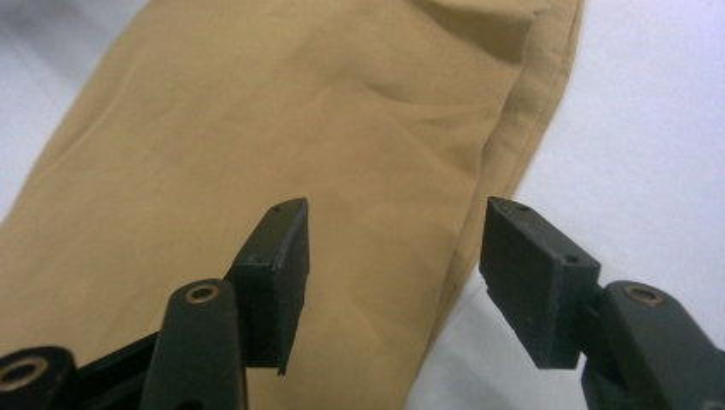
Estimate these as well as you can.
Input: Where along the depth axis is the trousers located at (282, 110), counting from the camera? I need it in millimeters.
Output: 157 millimeters.
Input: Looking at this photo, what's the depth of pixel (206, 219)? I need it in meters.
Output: 0.141 meters.
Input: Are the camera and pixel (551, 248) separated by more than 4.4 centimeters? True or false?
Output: True.
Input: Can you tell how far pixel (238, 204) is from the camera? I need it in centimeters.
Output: 14.3 centimeters.
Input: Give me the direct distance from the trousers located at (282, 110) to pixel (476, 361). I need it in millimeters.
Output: 120 millimeters.
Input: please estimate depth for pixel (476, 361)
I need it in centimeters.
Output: 11.4 centimeters.
